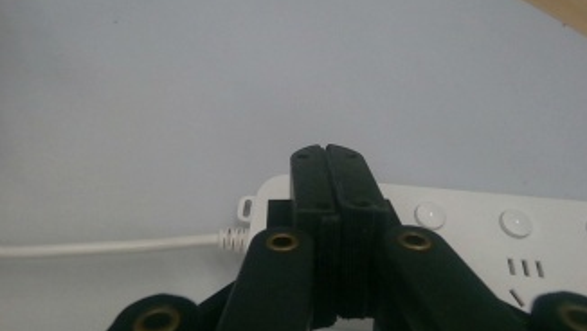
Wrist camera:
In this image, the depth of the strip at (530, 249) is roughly 0.189 m.
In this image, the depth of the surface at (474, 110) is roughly 0.277 m.
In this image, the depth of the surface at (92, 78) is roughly 0.285 m.
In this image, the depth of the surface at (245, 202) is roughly 0.228 m.
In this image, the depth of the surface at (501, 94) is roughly 0.285 m.
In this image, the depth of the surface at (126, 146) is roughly 0.253 m.
